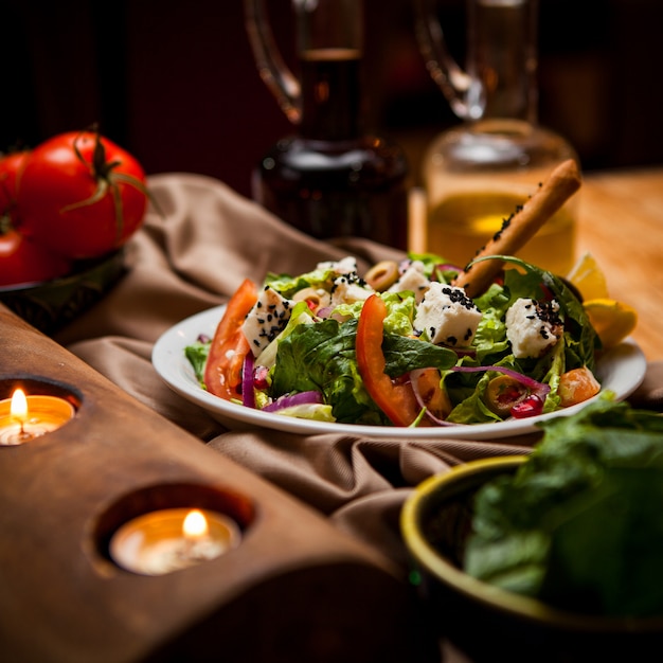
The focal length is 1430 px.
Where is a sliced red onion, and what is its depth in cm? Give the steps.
Position in the image: (511, 373)
Opposite edges: (452, 366), (549, 389)
Apparent span = sqrt((549 - 452)^2 + (389 - 366)^2) = 100 px
True span: about 4.5 cm
Depth = focal length * true span / apparent span = 1430 * 4.5 / 100 = 64.3 cm
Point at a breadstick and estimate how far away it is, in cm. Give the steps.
Position in the image: (521, 227)
Opposite edges: (465, 290), (576, 165)
Apparent span = sqrt((576 - 465)^2 + (290 - 165)^2) = 167 px
True span: about 8.3 cm
Depth = focal length * true span / apparent span = 1430 * 8.3 / 167 = 71.1 cm
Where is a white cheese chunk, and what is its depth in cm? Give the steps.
Position in the image: (447, 316)
Opposite edges: (424, 296), (472, 338)
Apparent span = sqrt((472 - 424)^2 + (338 - 296)^2) = 64 px
True span: about 2.9 cm
Depth = focal length * true span / apparent span = 1430 * 2.9 / 64 = 64.8 cm
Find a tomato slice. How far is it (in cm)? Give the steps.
Position in the image: (376, 364)
Opposite edges: (364, 302), (400, 425)
Apparent span = sqrt((400 - 364)^2 + (425 - 302)^2) = 128 px
True span: about 5.7 cm
Depth = focal length * true span / apparent span = 1430 * 5.7 / 128 = 63.7 cm
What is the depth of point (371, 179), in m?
0.882
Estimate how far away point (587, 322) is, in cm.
68.3
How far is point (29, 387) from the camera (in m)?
0.615
